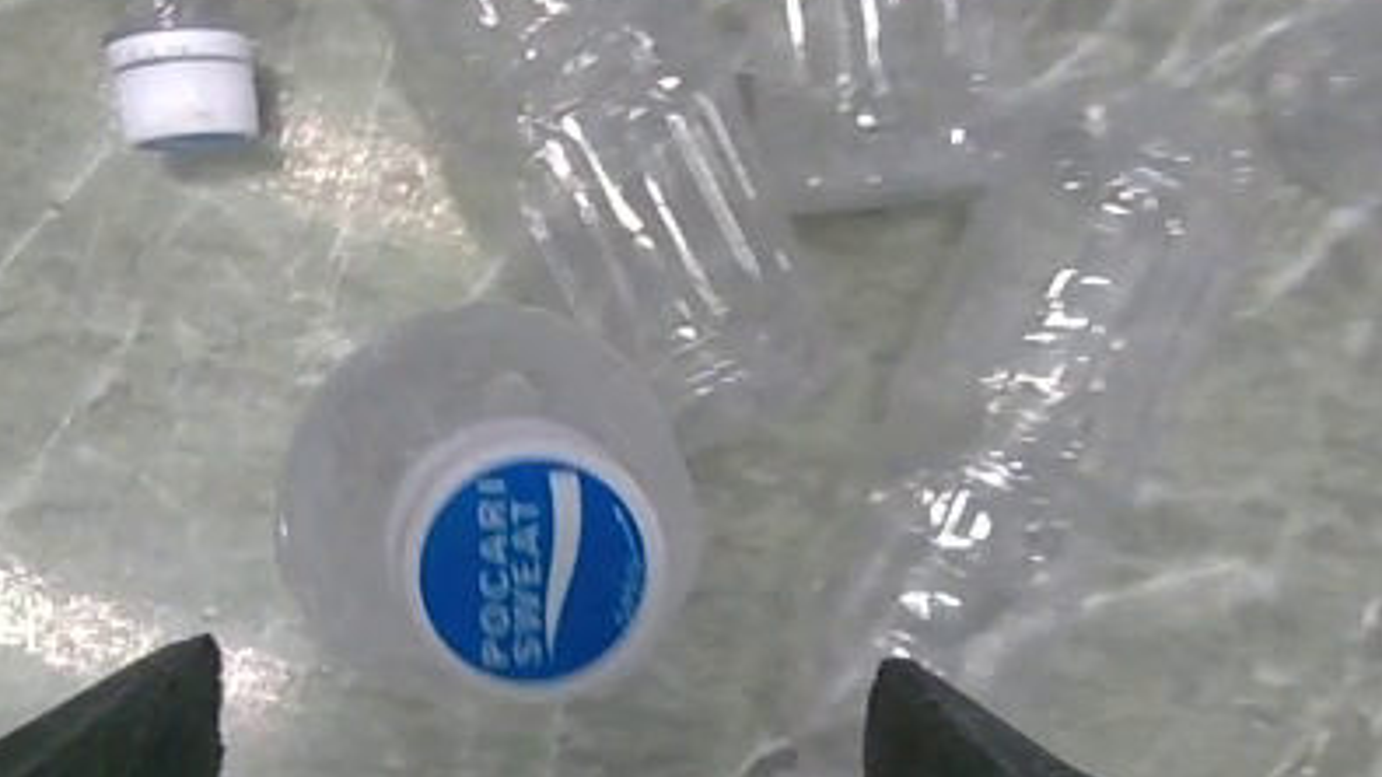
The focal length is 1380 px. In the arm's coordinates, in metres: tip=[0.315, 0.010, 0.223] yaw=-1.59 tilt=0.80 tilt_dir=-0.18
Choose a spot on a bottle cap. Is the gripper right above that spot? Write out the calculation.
Bottle cap: at (526, 540)
Where the gripper would land: (542, 678)
Offset right in the image ≈ -0.002 m
Offset up in the image ≈ 0.016 m
Image right, in the arm's axes = (cos(yaw), sin(yaw)) = (cos(-1.59), sin(-1.59)) = (-0.019, -1.000)
Image up, in the arm's axes = (-sin(yaw), cos(yaw)) = (1.000, -0.019)
Move = offset right × image right + offset up × image up = -0.002 × (-0.019, -1.000) + 0.016 × (1.000, -0.019) = (0.016, 0.002) m
Target = tip + move = (0.315, 0.010) + (0.016, 0.002) = (0.331, 0.012) m
Length of the move = √(0.016² + 0.002²) = 0.016 m
Lined up (within 0.02 m)? 0.016 < 0.02, so yes
